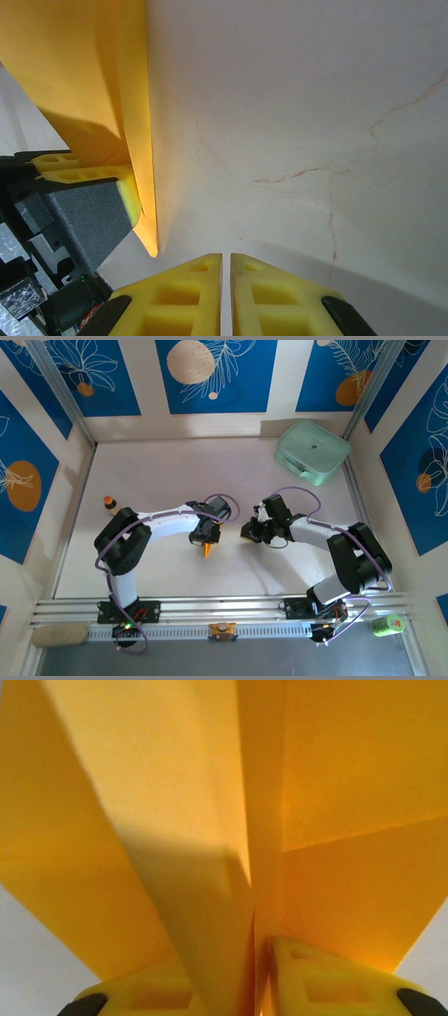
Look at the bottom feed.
tool tip to the paper at (336,766) = 5.2 cm
